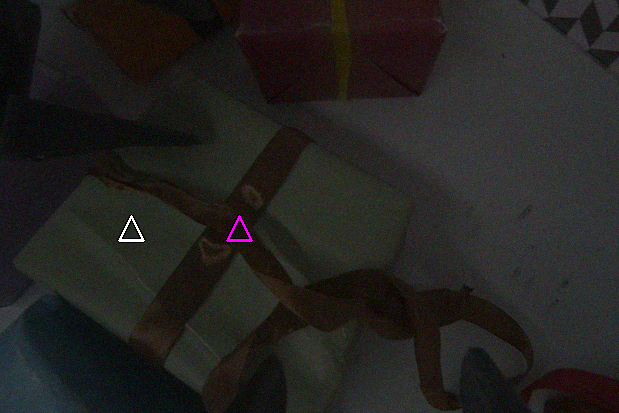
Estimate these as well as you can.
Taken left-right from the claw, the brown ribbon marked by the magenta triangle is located 6 cm left.
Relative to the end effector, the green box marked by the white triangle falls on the left.
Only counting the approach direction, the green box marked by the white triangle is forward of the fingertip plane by 9 cm.
